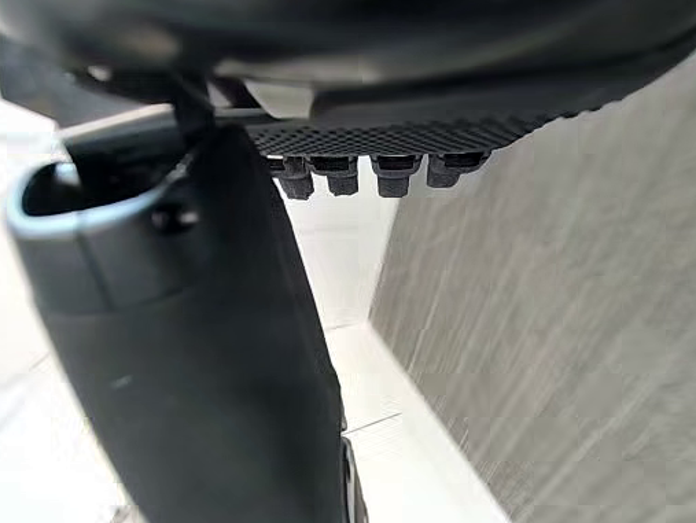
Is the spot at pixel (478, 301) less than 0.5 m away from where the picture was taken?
No
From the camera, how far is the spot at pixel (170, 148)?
Around 5.7 cm
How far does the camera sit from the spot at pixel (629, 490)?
Around 66.9 cm
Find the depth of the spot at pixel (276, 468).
Around 6.3 cm
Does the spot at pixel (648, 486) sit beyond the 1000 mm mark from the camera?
No
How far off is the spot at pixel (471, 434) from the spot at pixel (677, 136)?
Around 77.5 cm
